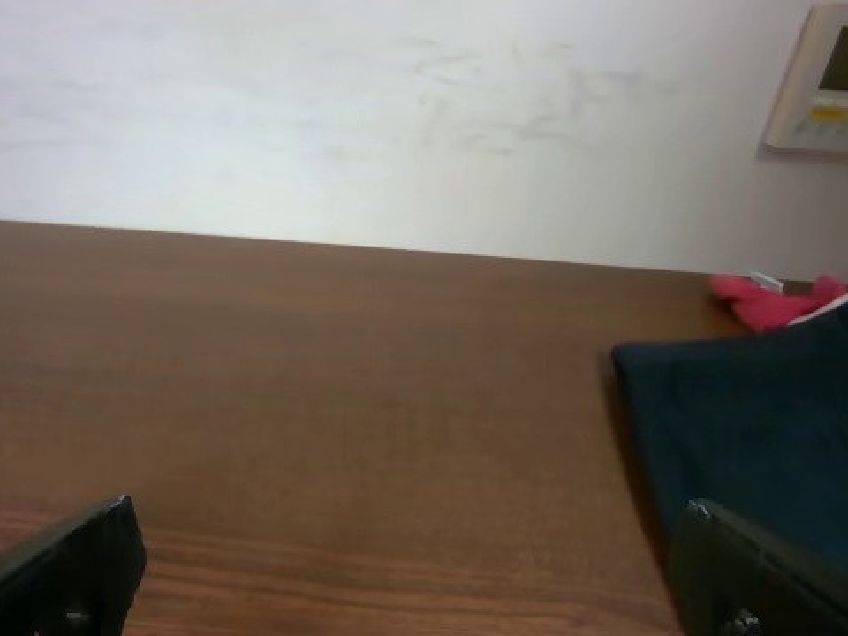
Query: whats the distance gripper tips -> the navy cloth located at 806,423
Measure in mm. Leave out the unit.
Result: 366
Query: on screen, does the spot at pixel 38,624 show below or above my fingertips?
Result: below
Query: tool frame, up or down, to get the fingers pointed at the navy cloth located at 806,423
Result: down
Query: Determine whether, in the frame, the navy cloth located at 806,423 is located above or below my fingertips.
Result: above
